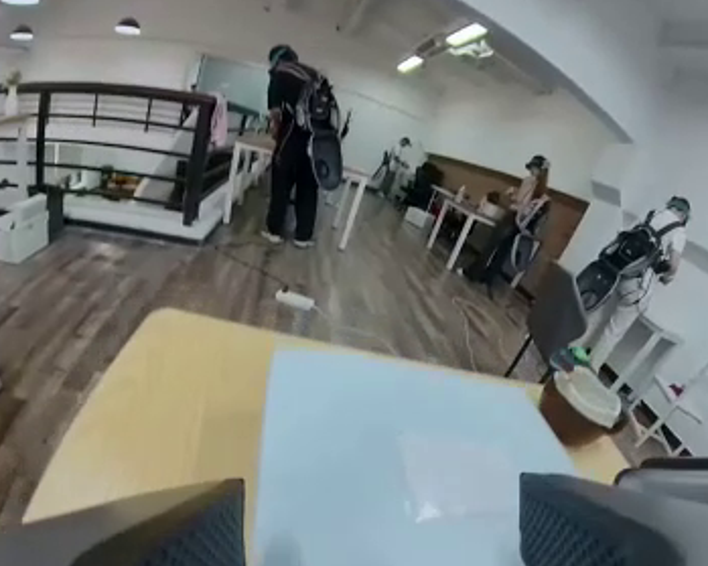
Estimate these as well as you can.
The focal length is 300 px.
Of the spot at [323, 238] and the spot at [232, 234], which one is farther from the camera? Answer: the spot at [323, 238]
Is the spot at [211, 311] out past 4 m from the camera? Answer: nope
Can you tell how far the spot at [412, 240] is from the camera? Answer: 4.66 m
